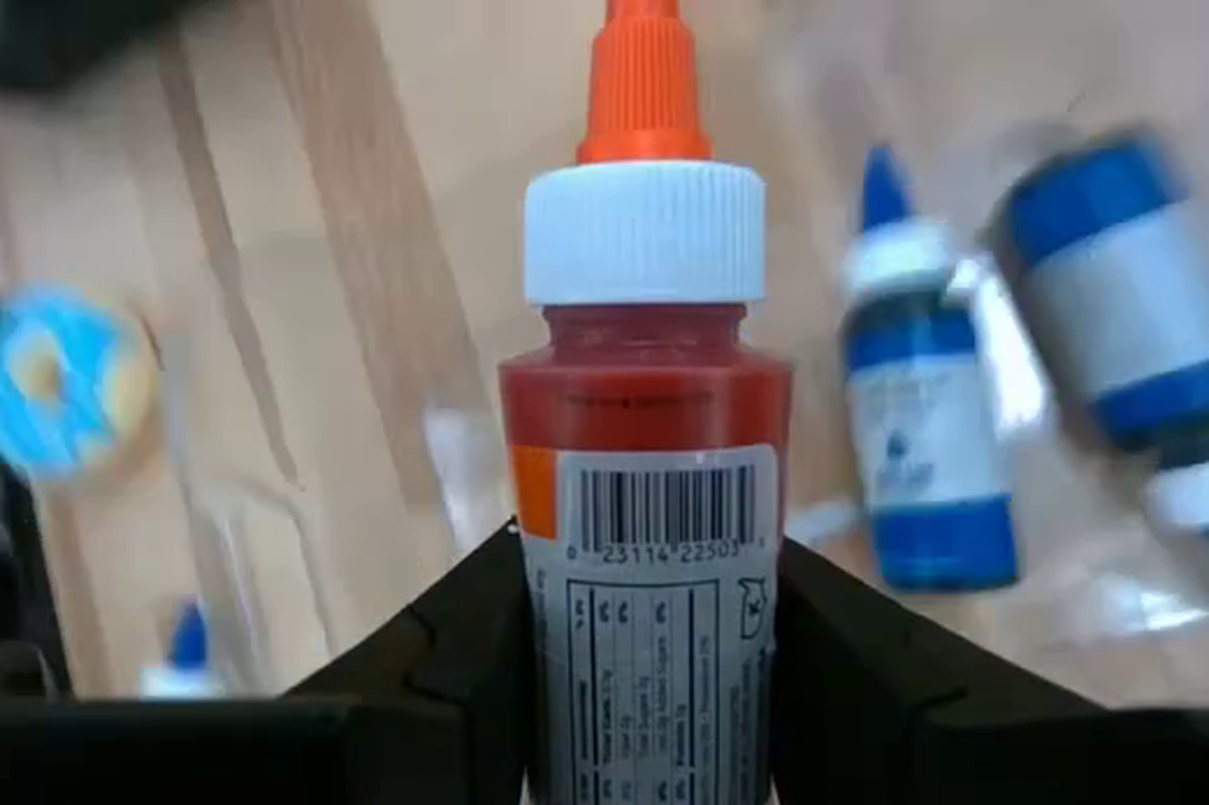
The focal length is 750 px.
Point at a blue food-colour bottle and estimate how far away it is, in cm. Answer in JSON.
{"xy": [934, 476], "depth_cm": 18.8}
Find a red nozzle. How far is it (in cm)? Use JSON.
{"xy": [646, 107], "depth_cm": 8.0}
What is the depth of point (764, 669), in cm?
8.4
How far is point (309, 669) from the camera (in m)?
0.294
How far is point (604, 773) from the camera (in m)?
0.079
